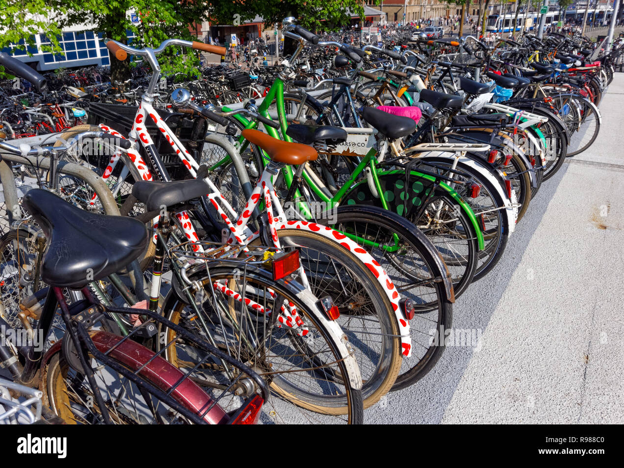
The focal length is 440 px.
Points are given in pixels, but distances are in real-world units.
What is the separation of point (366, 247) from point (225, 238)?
89 cm

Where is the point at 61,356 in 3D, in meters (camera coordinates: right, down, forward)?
(-0.96, 0.47, 1.67)

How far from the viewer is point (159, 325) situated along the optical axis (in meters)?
1.88

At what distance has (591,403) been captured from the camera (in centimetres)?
228

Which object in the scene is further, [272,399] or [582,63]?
[582,63]

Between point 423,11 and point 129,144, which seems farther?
point 423,11

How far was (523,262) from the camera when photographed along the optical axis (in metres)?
3.59

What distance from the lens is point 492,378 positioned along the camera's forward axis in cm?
243

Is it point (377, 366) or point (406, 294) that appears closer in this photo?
point (377, 366)

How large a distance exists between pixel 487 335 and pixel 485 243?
0.94 m

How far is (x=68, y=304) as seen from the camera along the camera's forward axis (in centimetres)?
166

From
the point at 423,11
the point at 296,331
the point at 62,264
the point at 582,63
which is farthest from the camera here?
the point at 423,11

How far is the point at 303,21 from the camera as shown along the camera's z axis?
13094 mm

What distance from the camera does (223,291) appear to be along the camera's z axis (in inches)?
74.7

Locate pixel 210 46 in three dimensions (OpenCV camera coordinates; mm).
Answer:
(-619, -1139, 2647)

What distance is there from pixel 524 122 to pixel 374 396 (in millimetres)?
3135

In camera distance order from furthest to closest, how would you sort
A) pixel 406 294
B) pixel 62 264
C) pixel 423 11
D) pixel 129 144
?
pixel 423 11
pixel 406 294
pixel 129 144
pixel 62 264

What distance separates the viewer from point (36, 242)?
2.15m

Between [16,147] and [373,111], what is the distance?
1908 mm

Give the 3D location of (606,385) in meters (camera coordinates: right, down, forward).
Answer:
(1.62, 0.83, 2.40)

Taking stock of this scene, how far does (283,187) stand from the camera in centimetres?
384

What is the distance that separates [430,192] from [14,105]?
27.9 feet

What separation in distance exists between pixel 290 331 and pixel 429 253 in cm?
82
